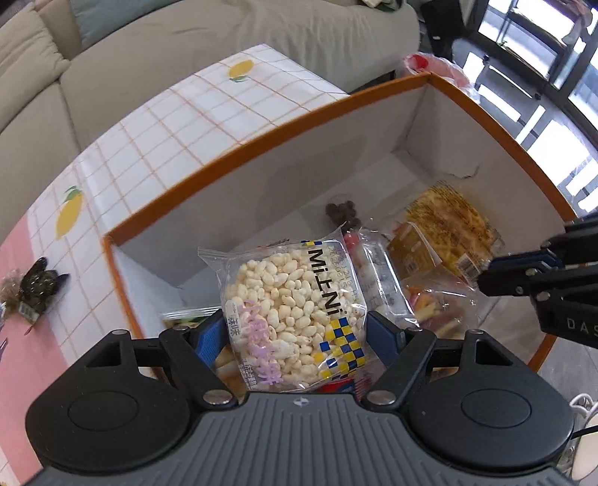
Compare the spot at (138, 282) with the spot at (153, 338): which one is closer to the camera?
The spot at (153, 338).
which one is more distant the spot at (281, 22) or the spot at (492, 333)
The spot at (281, 22).
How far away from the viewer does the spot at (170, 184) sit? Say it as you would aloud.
Twenty-nine centimetres.
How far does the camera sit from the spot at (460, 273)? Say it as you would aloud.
Twenty centimetres.
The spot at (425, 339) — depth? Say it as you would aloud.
Nine centimetres.
